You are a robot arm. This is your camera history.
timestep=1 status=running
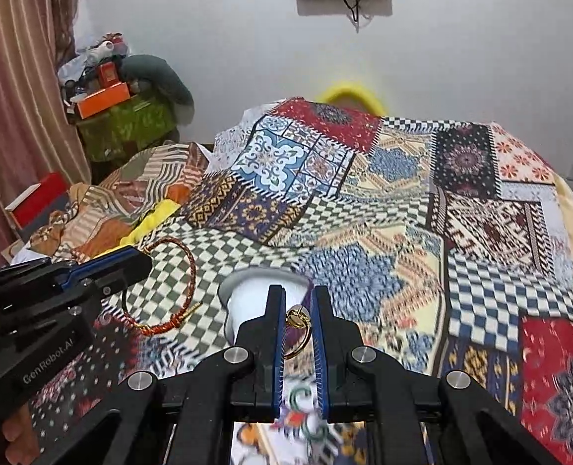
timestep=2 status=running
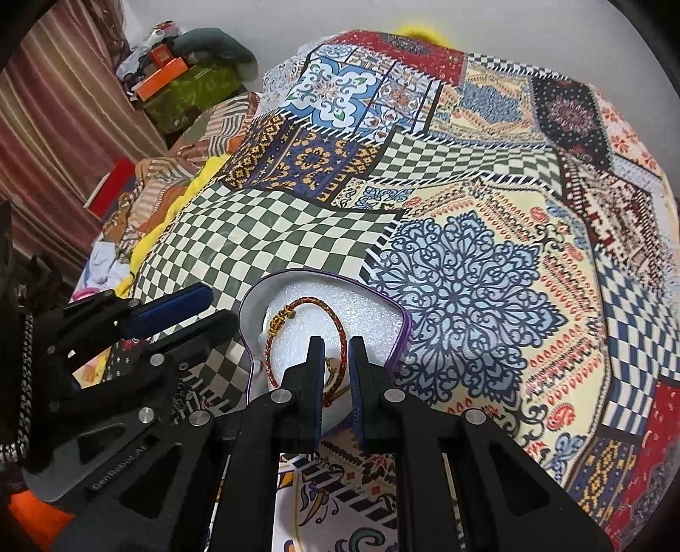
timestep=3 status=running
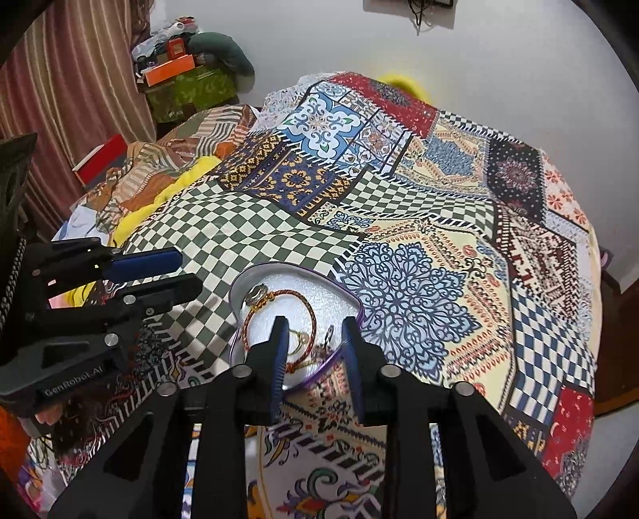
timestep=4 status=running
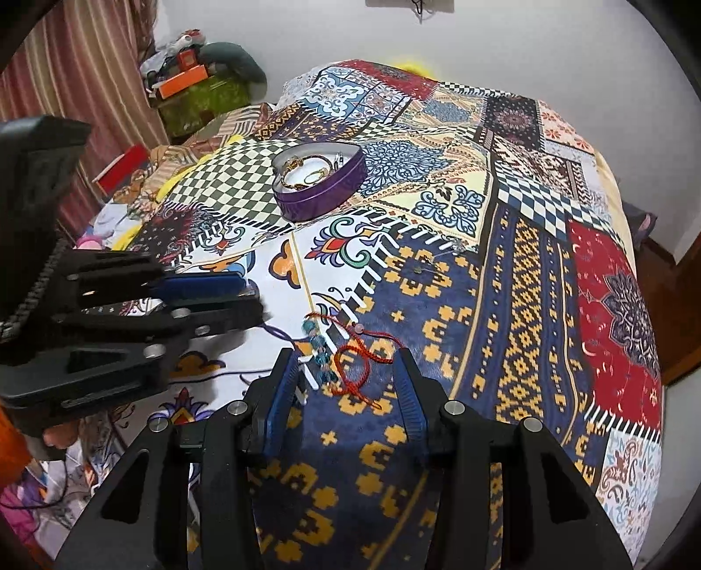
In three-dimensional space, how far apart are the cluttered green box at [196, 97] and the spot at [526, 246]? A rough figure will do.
1.63 m.

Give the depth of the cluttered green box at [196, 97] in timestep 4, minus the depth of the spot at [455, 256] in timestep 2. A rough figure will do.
0.88 m.

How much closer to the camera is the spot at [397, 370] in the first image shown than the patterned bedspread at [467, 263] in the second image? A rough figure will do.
0.08 m.

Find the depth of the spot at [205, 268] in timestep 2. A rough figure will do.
0.22 m.

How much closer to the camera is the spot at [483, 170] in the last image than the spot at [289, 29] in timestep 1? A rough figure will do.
0.95 m.

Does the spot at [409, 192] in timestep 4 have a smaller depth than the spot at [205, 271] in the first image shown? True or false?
True.

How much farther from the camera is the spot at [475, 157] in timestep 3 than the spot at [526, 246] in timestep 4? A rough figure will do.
0.23 m.

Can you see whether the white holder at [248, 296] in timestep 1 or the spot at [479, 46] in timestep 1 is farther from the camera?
The spot at [479, 46] in timestep 1.

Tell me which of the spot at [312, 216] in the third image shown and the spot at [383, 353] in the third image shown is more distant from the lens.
The spot at [312, 216] in the third image shown.

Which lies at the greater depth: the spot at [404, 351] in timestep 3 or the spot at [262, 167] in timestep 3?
The spot at [262, 167] in timestep 3.

